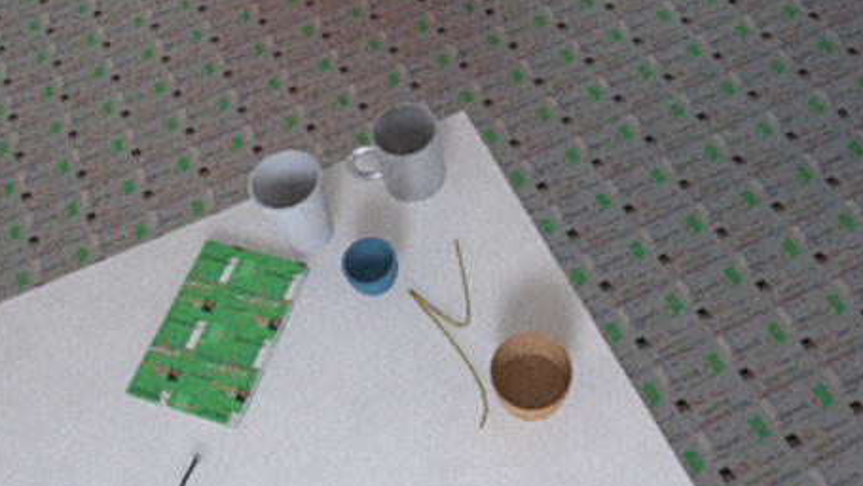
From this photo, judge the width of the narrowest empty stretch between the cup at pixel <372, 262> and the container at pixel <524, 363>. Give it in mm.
146 millimeters

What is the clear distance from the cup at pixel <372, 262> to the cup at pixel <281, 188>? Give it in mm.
45 millimeters

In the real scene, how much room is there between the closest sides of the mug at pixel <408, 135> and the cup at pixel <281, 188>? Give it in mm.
42 millimeters

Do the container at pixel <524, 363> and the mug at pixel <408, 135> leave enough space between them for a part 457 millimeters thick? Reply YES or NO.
NO

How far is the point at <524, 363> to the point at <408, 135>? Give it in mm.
320 millimeters

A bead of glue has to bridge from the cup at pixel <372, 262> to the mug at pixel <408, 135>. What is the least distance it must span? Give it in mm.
81 millimeters

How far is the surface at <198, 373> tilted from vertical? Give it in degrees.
90°

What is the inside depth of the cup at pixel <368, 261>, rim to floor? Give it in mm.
44 millimeters

